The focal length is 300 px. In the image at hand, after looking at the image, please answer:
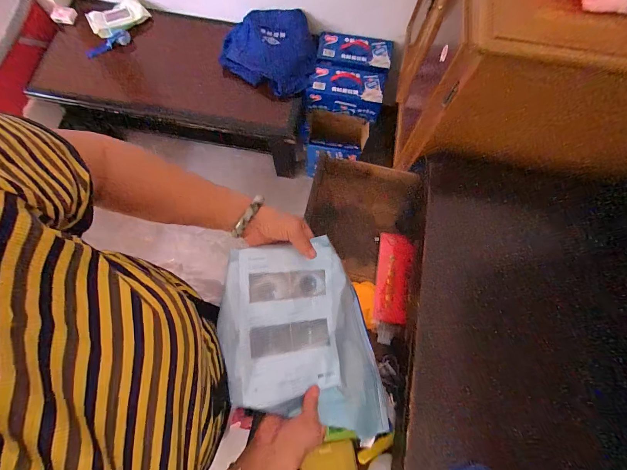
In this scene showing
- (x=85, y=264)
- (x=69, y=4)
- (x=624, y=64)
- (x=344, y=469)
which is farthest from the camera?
(x=69, y=4)

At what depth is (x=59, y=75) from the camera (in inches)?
47.88

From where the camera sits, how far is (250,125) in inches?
42.48

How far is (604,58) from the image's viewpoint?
358 mm

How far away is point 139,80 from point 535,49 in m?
1.403

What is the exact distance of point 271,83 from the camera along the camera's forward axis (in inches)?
44.78

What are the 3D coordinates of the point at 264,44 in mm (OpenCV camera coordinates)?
(-183, -718, 1118)

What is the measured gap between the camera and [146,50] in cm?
117.9

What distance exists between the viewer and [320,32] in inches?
46.28

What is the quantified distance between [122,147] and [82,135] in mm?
38

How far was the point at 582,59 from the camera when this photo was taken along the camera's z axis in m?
0.363

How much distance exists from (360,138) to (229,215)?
94.5cm

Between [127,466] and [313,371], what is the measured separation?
0.274m

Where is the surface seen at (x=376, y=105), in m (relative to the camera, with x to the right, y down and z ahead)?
(0.232, -0.478, 1.097)

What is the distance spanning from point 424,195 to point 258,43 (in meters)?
0.917

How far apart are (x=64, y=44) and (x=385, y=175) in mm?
1352

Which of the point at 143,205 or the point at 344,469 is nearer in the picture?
the point at 143,205

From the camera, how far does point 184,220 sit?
1.317 feet

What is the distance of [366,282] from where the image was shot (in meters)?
0.622

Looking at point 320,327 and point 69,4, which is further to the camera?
point 69,4

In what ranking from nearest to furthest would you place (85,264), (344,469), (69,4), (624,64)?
(85,264) < (624,64) < (344,469) < (69,4)

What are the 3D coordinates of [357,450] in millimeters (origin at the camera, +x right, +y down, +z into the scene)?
(77, 378, 522)

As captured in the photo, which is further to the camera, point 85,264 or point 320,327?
point 320,327
